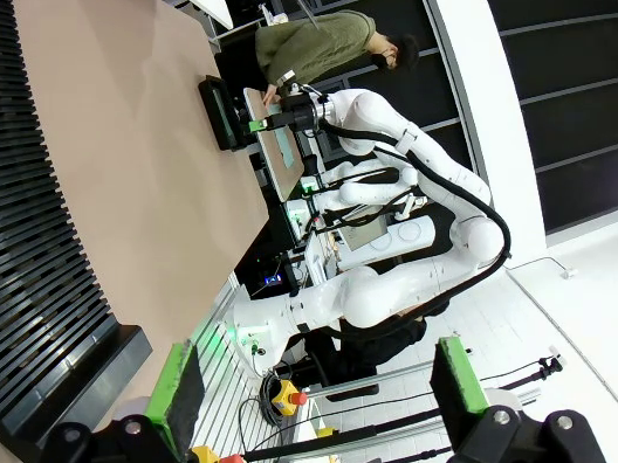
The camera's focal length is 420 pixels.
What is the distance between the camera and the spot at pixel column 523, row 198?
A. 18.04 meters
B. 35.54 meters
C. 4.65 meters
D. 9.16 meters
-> C.
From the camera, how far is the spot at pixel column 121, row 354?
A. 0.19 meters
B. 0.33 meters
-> B.
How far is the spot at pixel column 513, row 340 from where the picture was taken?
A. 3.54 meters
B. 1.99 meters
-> A.
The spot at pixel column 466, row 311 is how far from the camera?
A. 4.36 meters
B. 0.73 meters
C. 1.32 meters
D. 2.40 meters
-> A.
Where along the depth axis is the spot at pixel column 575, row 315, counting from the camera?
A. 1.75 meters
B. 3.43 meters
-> B.
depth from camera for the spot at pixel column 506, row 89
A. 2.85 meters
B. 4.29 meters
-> B.
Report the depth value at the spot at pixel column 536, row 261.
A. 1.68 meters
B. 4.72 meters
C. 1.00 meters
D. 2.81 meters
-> B.
